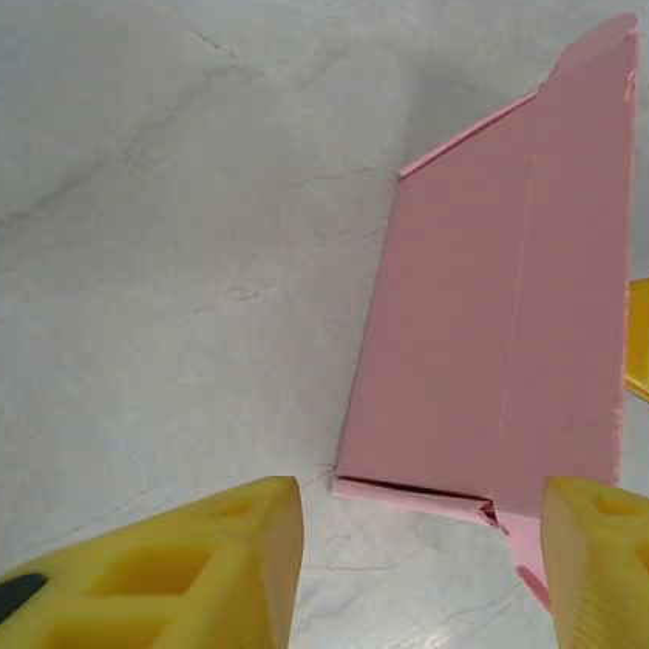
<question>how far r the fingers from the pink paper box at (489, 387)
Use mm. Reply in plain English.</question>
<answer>The Euclidean distance from the gripper fingertips to the pink paper box at (489, 387) is 101 millimetres.</answer>
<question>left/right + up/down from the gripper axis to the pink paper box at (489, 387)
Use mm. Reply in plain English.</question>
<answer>The sideways and vertical offset from the gripper's axis to the pink paper box at (489, 387) is 22 millimetres right and 42 millimetres down.</answer>
